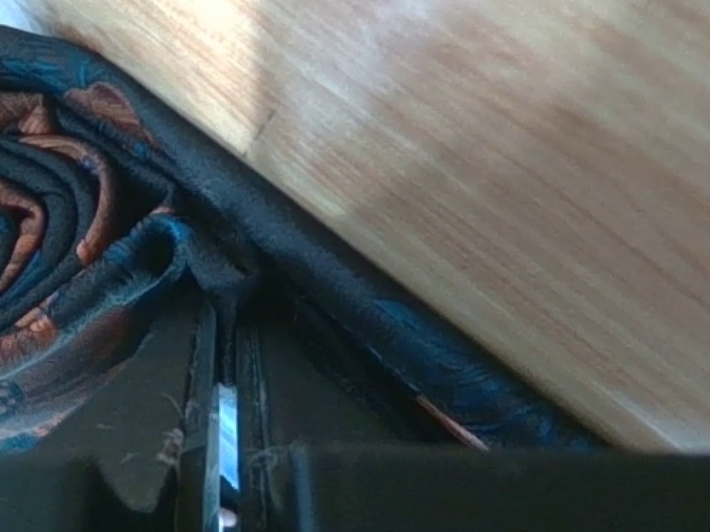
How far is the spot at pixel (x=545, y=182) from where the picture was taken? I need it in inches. approx. 2.7in
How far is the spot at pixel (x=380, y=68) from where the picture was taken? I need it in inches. approx. 2.9in
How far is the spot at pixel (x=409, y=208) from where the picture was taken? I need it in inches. approx. 3.6in
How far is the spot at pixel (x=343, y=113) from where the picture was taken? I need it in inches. approx. 3.3in
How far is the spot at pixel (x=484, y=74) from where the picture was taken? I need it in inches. approx. 2.5in
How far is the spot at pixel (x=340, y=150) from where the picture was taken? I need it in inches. approx. 3.6in
